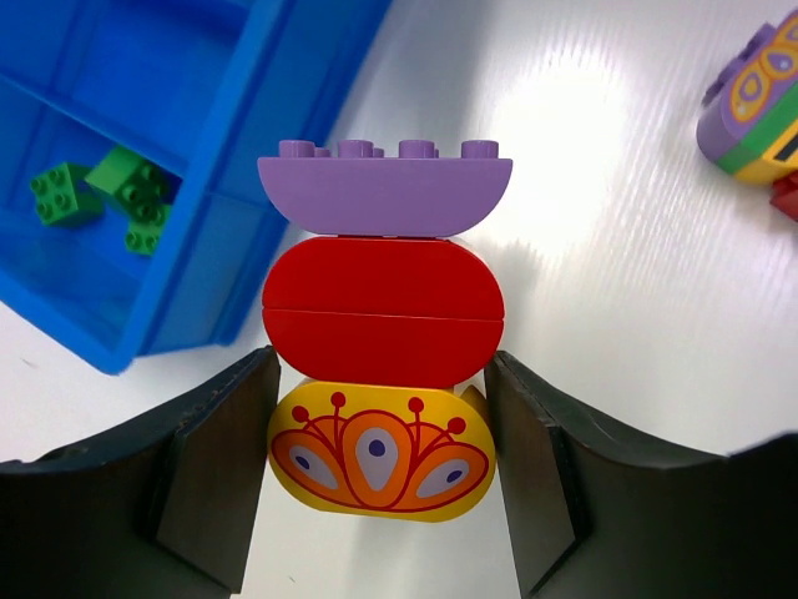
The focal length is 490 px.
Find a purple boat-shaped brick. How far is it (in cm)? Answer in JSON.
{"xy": [417, 194], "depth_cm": 11.6}
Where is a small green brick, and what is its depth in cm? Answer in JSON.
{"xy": [67, 202], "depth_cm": 29.3}
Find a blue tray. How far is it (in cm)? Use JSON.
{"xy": [197, 84], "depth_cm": 29.3}
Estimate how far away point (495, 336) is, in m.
0.121
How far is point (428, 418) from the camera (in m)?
0.125
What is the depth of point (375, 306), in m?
0.122
